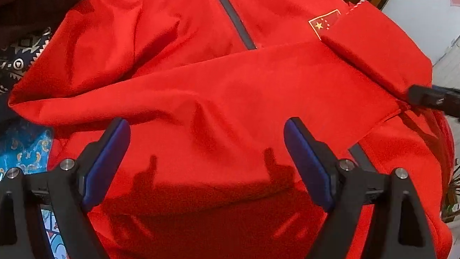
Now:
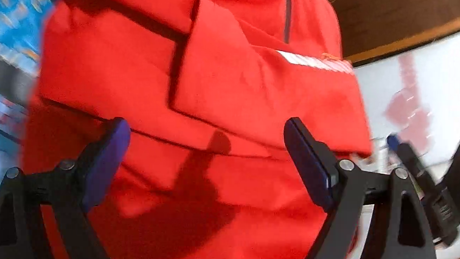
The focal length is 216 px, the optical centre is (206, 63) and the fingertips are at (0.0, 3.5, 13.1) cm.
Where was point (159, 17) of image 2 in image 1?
[101, 116]
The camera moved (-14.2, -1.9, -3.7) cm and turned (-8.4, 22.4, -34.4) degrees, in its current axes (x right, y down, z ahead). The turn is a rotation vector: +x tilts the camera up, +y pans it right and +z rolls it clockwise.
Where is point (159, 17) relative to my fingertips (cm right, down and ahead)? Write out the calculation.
In image 1: (101, 116)
Lens distortion: too large to triangulate
Depth ≈ 17.0 cm
Right of the camera = (x - centre x) · depth / focal length = (159 - 206) · 17.0 / 216 = -3.7 cm
Down from the camera = (y - centre y) · depth / focal length = (17 - 63) · 17.0 / 216 = -3.6 cm
Offset = (right, down, depth) - fingertips = (-3.7, -3.6, 17.0) - (0.0, 3.5, 13.1) = (-3.7, -7.1, 3.9) cm
Is that point where the fingertips would close? no
